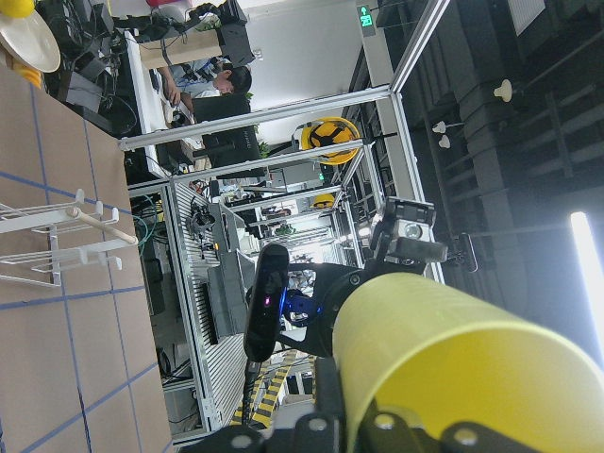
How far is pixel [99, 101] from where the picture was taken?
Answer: About 1289 mm.
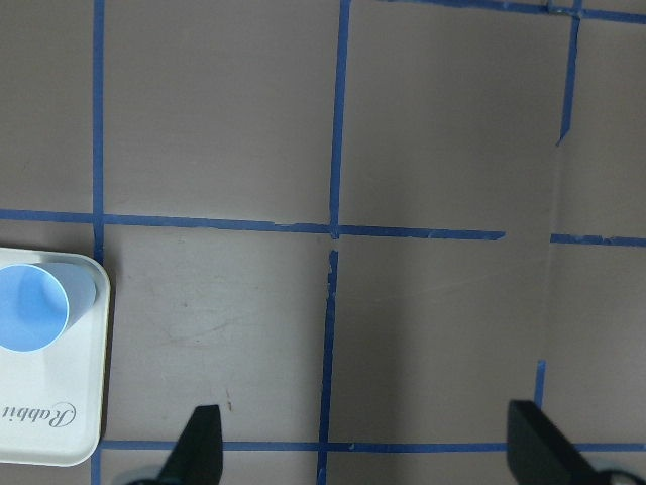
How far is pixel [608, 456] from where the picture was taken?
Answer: About 544 mm.
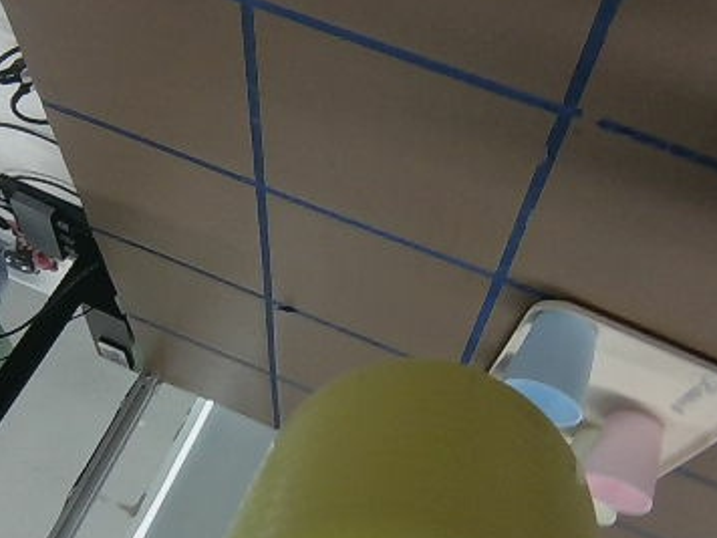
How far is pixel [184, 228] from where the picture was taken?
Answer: About 1028 mm.
